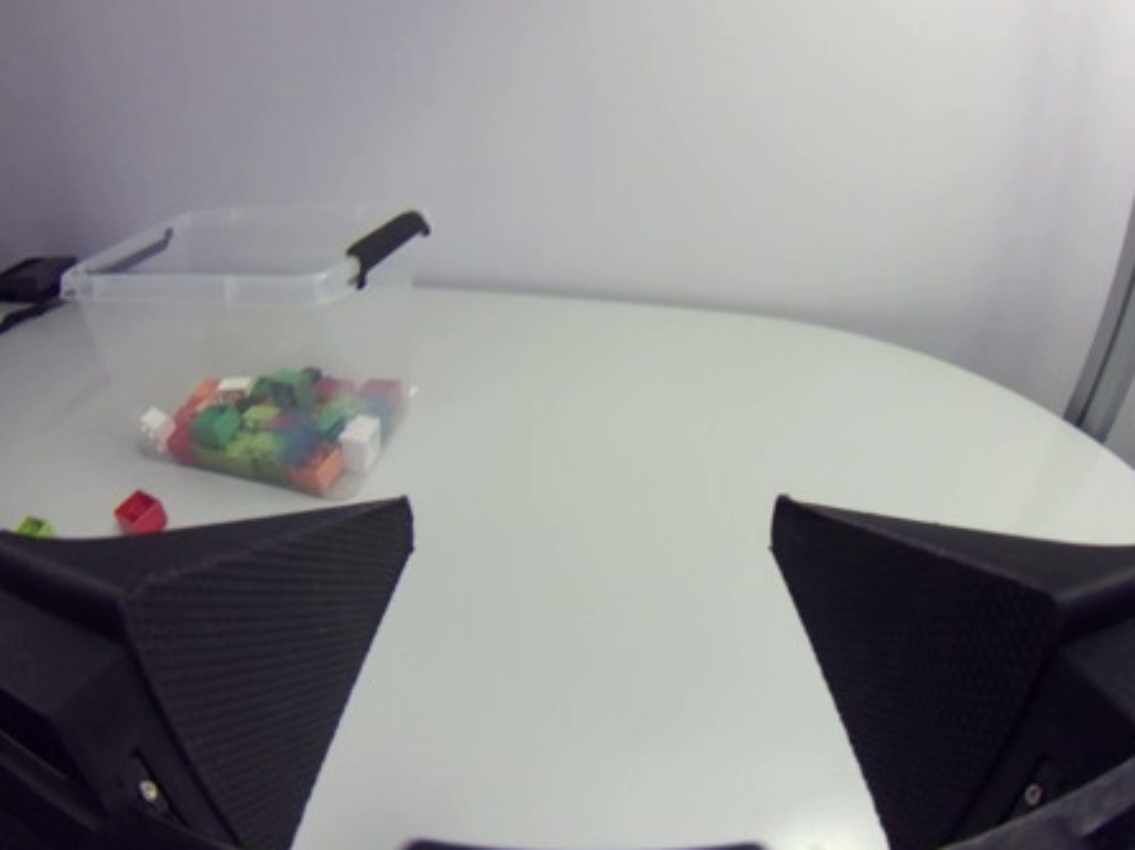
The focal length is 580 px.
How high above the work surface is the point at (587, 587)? About 0.0 centimetres
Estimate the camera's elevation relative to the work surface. About 28.2 centimetres
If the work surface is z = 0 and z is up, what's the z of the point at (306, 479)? About 1.8 centimetres
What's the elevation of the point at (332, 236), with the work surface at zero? About 15.4 centimetres
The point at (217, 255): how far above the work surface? About 13.7 centimetres
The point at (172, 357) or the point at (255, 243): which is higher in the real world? The point at (255, 243)
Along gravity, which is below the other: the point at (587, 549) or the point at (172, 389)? The point at (587, 549)
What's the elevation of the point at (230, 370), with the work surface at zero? About 10.9 centimetres
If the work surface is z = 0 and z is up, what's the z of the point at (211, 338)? About 13.4 centimetres
